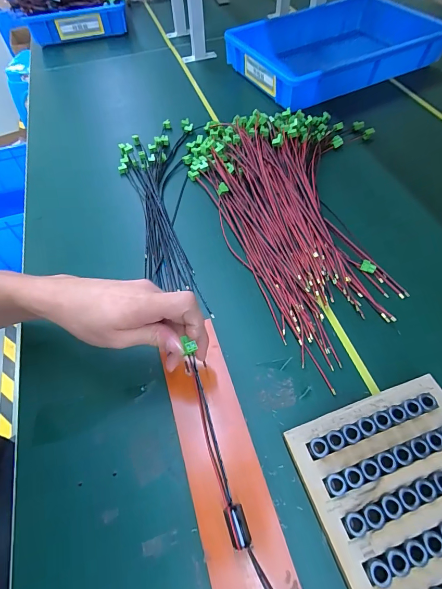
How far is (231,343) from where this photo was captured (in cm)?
40.9

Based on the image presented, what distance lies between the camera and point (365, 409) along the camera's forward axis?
0.345 metres

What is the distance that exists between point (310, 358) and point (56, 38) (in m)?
1.041

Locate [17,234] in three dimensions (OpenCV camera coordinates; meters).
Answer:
(-0.594, -0.176, 0.922)

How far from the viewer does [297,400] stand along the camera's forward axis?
0.372 metres

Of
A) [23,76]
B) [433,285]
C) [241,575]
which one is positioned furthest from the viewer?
[23,76]

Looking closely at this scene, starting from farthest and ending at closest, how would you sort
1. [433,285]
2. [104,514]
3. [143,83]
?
[143,83], [433,285], [104,514]

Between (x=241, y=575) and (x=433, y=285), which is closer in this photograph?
(x=241, y=575)

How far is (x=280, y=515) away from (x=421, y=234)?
17.39 inches

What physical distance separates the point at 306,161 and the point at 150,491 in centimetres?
53.1

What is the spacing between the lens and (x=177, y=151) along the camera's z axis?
607 millimetres

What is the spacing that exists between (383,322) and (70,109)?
83.6 centimetres

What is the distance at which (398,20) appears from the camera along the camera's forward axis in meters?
0.820

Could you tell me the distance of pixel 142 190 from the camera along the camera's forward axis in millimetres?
557

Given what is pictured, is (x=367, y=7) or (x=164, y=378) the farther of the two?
(x=367, y=7)

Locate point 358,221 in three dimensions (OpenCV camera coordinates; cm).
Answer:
(22.1, -11.8, 52.6)

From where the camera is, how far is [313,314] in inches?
16.48

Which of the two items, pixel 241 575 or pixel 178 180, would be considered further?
pixel 178 180

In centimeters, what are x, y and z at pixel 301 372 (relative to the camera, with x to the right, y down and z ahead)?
(9.4, 9.1, 38.7)

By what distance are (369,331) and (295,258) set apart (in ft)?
0.439

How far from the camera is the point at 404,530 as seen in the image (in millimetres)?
286

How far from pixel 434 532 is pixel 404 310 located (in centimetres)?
23.6

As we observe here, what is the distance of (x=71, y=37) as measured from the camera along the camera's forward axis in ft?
2.805
